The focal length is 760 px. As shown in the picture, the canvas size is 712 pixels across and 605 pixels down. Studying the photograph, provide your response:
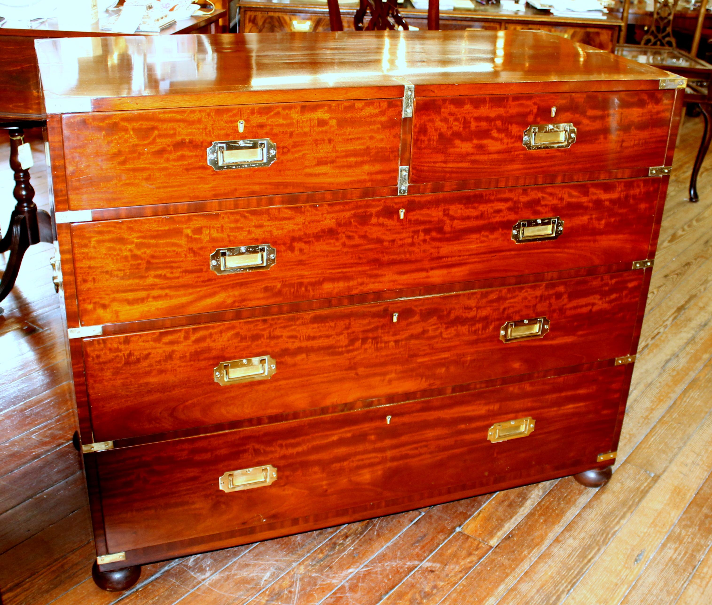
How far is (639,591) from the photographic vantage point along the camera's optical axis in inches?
61.3

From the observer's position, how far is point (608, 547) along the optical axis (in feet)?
5.50

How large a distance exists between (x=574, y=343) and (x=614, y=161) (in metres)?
0.40

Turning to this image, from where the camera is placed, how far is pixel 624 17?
377 centimetres

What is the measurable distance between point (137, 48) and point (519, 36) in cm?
93

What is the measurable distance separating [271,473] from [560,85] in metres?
0.93

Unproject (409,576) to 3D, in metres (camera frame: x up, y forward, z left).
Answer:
(-0.57, 1.58, -0.11)

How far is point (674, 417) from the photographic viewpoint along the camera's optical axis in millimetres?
2133

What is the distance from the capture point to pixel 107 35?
2.26 metres

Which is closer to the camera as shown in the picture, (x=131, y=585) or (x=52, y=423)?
(x=131, y=585)

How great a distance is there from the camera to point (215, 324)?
53.5 inches

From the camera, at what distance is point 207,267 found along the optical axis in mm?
1313

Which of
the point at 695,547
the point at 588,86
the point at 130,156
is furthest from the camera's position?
the point at 695,547

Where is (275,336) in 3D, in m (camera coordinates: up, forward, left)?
(-0.06, 1.41, 0.15)

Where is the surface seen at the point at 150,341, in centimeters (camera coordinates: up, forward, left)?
(-7, 133, 36)

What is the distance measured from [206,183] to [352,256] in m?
0.30

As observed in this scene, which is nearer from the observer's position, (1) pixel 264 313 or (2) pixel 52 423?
(1) pixel 264 313

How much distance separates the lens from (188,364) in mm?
1370

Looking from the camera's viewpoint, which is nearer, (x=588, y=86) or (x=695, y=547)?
(x=588, y=86)

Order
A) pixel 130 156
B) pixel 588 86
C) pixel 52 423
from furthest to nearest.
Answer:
pixel 52 423 > pixel 588 86 > pixel 130 156

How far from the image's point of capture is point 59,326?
249 centimetres

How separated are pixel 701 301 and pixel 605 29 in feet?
5.15

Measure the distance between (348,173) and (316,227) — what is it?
109 millimetres
